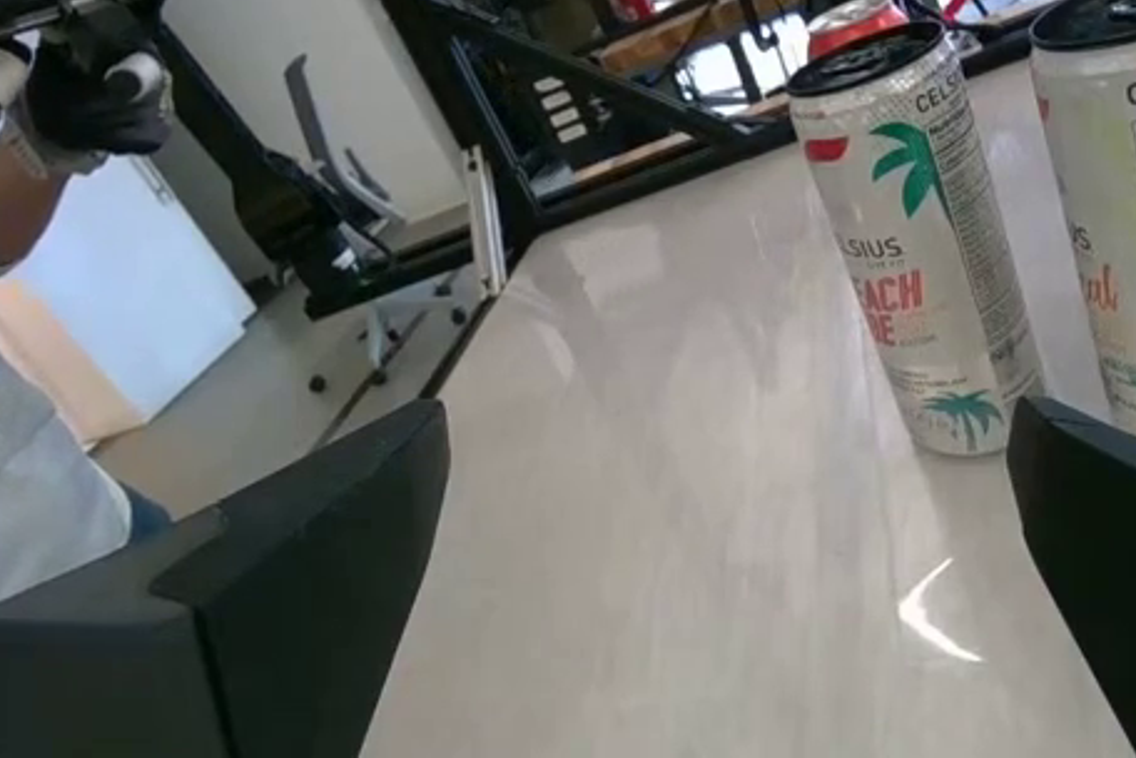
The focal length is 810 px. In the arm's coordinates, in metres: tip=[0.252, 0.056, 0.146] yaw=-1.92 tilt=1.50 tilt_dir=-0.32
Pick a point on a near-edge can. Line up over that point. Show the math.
Near-edge can: at (883, 118)
Going straight down, the gripper lands: below the picture
Error right in the picture ≈ 0.056 m
Error up in the picture ≈ 0.166 m
Picture right, in the arm's axes = (cos(yaw), sin(yaw)) = (cos(-1.92), sin(-1.92)) = (-0.342, -0.940)
Picture up, in the arm's axes = (-sin(yaw), cos(yaw)) = (0.940, -0.342)
Move = error right × picture right + error up × picture up = 0.056 × (-0.342, -0.940) + 0.166 × (0.940, -0.342) = (0.137, -0.109) m
Target = tip + move = (0.252, 0.056) + (0.137, -0.109) = (0.389, -0.053) m
Distance to move = √(0.137² + (-0.109)²) = 0.175 m
Lined up to begin with (within 0.02 m)? 0.175 ≥ 0.02, so no
